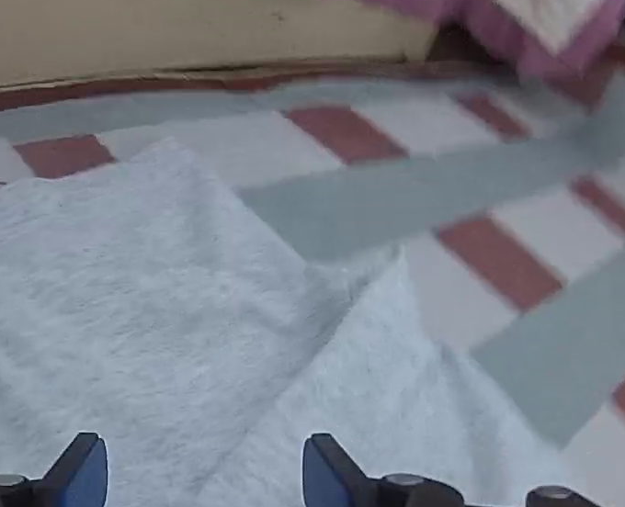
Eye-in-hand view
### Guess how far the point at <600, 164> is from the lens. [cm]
62.9 centimetres or so.

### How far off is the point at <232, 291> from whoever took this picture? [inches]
Roughly 10.8 inches.

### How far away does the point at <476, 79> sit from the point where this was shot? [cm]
Depth: 68.0 centimetres.

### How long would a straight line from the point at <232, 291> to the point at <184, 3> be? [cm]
About 22.5 centimetres, straight-line.

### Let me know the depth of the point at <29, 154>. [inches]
It's about 12.2 inches away.

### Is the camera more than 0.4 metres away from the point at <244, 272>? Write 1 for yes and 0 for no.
0

